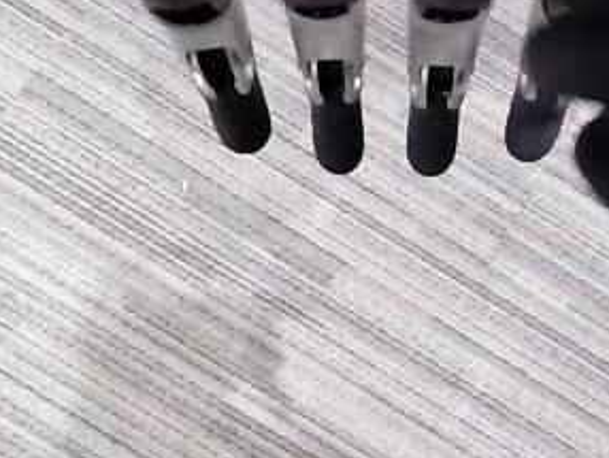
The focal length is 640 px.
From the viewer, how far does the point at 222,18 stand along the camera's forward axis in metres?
0.14

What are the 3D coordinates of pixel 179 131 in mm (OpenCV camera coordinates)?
(-109, -86, 626)

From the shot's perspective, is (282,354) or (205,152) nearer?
(282,354)

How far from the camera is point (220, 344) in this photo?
569 mm

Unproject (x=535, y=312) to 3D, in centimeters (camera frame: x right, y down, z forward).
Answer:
(21.4, 7.6, 57.1)

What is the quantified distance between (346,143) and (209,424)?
1.367ft

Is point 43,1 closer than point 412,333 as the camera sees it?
No

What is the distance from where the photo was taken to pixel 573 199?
602mm

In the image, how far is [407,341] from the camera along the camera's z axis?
1.857 ft

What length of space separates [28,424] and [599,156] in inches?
22.74

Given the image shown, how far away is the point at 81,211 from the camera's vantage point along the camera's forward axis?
60.6 centimetres

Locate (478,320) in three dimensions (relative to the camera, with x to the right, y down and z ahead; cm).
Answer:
(15.9, 8.3, 57.0)

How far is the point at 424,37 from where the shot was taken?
0.487ft

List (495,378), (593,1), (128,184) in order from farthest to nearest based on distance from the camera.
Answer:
1. (128,184)
2. (495,378)
3. (593,1)

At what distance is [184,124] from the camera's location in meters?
0.63

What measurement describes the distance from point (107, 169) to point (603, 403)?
0.49m

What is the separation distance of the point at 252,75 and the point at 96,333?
17.96 inches

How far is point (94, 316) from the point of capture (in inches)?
22.78

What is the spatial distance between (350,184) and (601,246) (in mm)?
248

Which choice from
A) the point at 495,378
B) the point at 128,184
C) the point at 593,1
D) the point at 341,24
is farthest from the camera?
the point at 128,184

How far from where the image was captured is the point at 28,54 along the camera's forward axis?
2.126ft

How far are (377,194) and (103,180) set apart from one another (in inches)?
9.55

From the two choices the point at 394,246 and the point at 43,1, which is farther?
the point at 43,1
